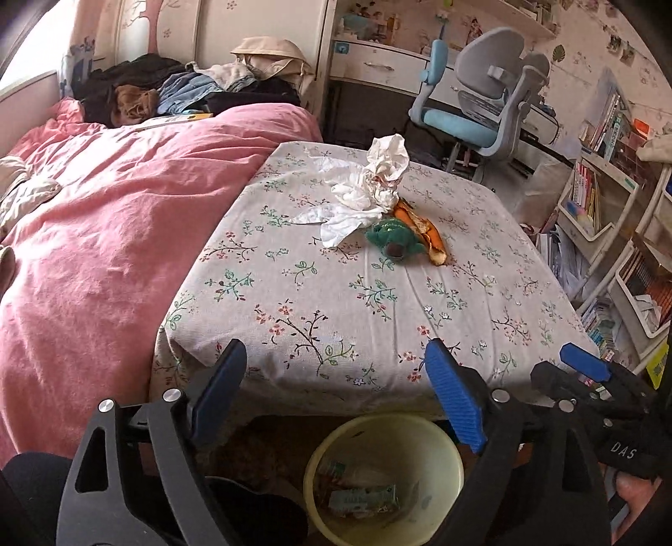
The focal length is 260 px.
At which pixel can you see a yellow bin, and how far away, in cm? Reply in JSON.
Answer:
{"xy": [445, 458], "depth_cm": 28.1}

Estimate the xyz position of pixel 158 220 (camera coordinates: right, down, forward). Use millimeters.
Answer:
(-190, -57, 229)

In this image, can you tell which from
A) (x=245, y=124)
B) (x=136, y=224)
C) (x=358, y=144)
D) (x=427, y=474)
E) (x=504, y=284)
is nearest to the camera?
(x=136, y=224)

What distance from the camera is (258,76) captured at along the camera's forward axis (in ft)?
2.418

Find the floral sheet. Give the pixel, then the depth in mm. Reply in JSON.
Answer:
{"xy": [336, 302], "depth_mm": 217}

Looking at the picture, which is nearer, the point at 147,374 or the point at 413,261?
the point at 147,374

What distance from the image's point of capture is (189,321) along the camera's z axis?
0.178 meters

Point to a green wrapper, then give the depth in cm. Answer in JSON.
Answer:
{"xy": [392, 239], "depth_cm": 26.4}

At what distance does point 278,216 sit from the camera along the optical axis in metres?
0.301

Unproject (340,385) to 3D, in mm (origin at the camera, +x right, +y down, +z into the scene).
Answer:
(5, 86, 185)

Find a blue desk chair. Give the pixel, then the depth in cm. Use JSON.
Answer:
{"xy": [474, 101], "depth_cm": 63.7}

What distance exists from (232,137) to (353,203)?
266mm

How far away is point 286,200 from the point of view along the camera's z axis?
334mm

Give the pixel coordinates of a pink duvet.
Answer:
[104, 234]

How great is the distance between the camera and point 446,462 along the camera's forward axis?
277 millimetres

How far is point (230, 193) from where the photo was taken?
1.037 ft

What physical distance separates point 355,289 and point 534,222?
3.388ft

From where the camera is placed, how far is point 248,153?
1.295 feet

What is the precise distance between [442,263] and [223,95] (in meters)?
0.806

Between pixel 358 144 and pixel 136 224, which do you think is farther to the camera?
pixel 358 144

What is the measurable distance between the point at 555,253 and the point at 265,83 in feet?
4.227

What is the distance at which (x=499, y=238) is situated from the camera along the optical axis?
0.364 metres
